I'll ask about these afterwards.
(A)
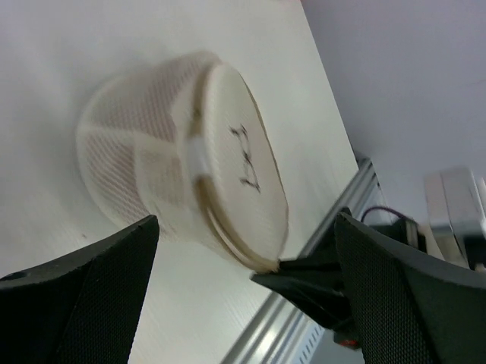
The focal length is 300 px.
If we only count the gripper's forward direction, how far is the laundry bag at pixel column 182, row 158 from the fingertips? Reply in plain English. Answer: 49 millimetres from the fingertips.
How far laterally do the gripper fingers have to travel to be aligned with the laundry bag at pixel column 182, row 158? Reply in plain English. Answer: Best guess: 38 millimetres left.
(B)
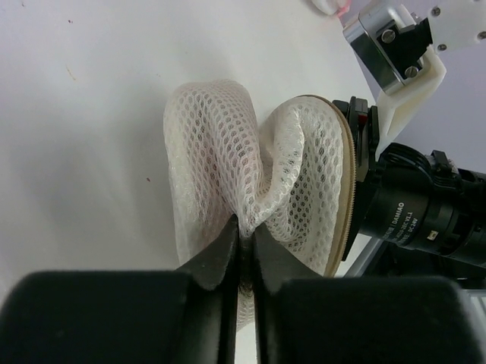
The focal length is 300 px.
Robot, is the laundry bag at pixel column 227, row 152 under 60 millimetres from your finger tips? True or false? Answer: true
